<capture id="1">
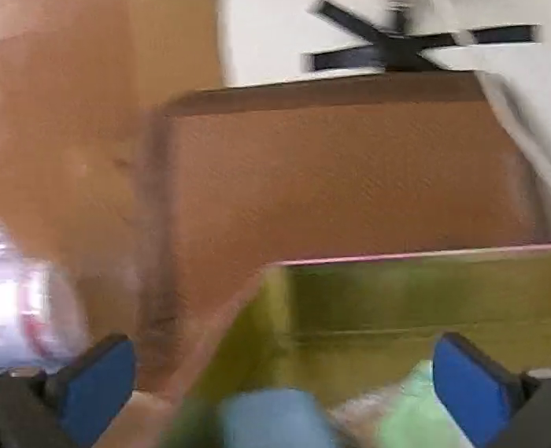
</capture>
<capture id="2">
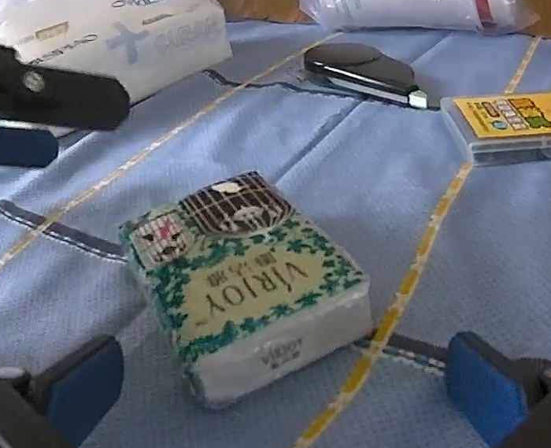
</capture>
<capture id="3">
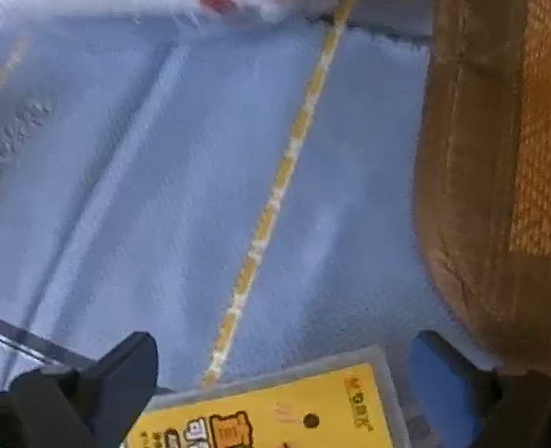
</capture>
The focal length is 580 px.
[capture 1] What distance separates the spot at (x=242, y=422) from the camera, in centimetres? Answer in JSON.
{"result_cm": 28.1}

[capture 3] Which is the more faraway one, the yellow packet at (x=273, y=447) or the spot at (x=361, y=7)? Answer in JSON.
{"result": "spot at (x=361, y=7)"}

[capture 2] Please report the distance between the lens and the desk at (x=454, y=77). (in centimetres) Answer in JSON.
{"result_cm": 33.7}

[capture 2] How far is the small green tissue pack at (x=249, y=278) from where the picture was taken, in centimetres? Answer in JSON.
{"result_cm": 16.5}

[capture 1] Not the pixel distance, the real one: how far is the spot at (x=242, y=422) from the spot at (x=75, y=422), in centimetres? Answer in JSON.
{"result_cm": 19.7}

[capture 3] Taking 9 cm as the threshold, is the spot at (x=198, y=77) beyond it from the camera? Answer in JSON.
{"result": true}

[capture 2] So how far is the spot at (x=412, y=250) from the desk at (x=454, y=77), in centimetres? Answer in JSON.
{"result_cm": 17.8}

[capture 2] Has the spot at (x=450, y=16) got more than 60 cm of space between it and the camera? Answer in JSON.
{"result": false}

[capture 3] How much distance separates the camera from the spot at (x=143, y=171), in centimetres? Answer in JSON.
{"result_cm": 19.6}

